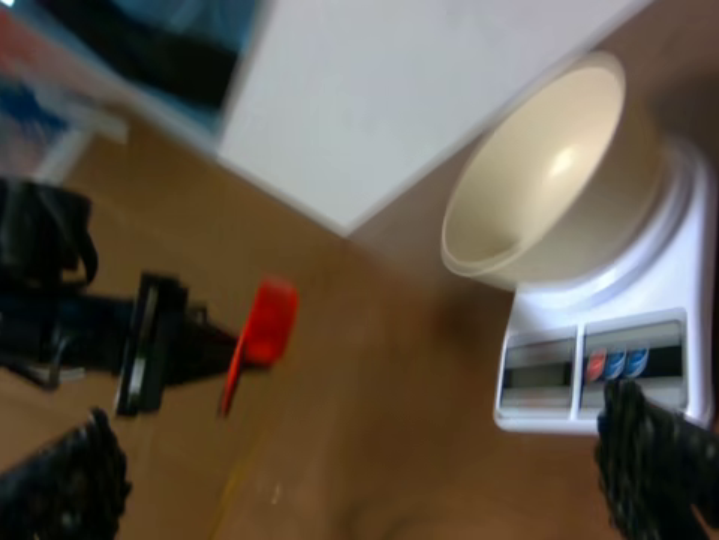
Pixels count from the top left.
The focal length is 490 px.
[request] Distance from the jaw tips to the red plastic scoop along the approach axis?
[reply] 8.8 inches
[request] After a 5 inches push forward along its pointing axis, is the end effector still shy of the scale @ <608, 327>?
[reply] Yep
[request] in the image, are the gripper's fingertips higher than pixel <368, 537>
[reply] Yep
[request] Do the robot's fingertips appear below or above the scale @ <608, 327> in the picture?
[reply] Below
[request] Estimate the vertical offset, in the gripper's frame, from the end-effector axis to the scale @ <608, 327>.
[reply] Down: 3.5 inches
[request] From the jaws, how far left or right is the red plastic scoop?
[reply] Left: 2.4 inches
